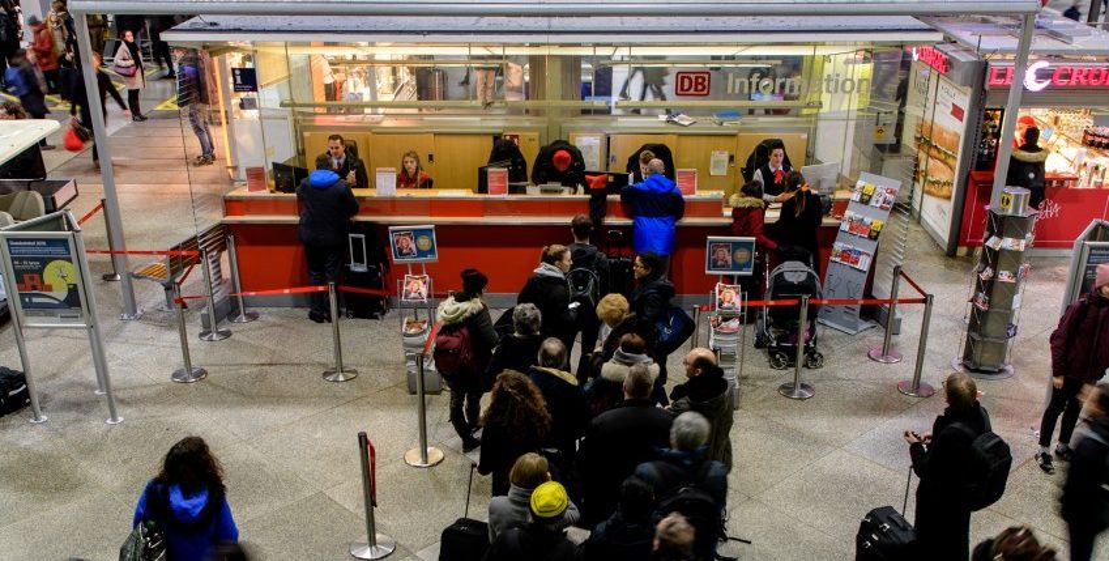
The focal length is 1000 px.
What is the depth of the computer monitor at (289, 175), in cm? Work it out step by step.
Edge pixels: (272, 173), (308, 173)
Physical span ~ 35.1 cm
Span in the image = 308 - 272 = 36 px
Distance = focal length * physical span / span in the image = 1000 * 35.1 / 36 = 975.0 cm
